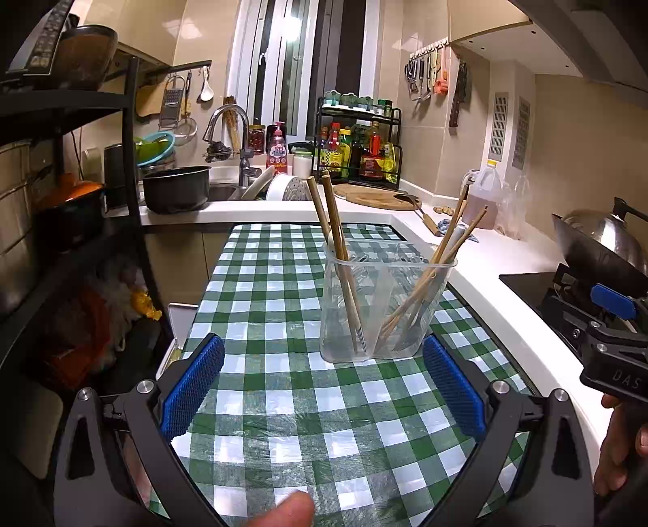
**Which is closer to where the photo was taken from, the surface at <431, 215> or the surface at <263, 213>?**
the surface at <263, 213>

**depth of the surface at <311, 249>**
59.9 centimeters

**Depth to the surface at <337, 454>, please.**
19.6 centimeters

**Need depth of the surface at <260, 451> from the camera.**
18.9 centimeters

**What margin of depth does the surface at <400, 233> have over the surface at <416, 417>?**
46.3 centimeters

**What distance separates the surface at <260, 451> from the surface at <263, 213>?**
61.5 centimeters

**Estimate the distance that separates the surface at <400, 233> and the surface at <431, 215>.**
20.6 centimeters

